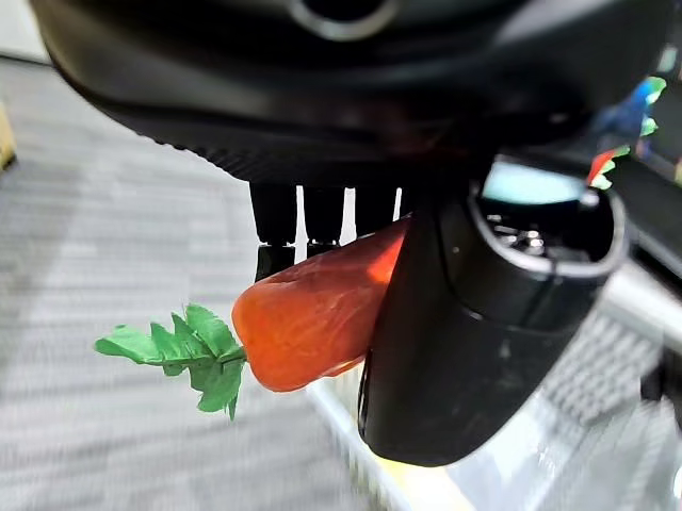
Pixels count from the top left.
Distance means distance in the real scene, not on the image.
The segment joining the spot at pixel (370, 309) and the spot at pixel (59, 430) has a length of 75 centimeters.
Comparing the spot at pixel (370, 309) with the spot at pixel (114, 36), the nearer to the camera is the spot at pixel (114, 36).
The camera's distance to the spot at pixel (59, 430) is greater than its distance to the spot at pixel (539, 330) by 50 centimeters.
The direct distance between the spot at pixel (422, 230) and the spot at pixel (114, 36) works out to 6 centimeters.
In camera coordinates, the spot at pixel (126, 431) has a depth of 59 centimeters.
The spot at pixel (126, 431) and the spot at pixel (539, 330) are 75 centimeters apart.
The depth of the spot at pixel (422, 230) is 7 centimeters.
From where the picture was taken, the spot at pixel (416, 319) is about 7 centimeters away.
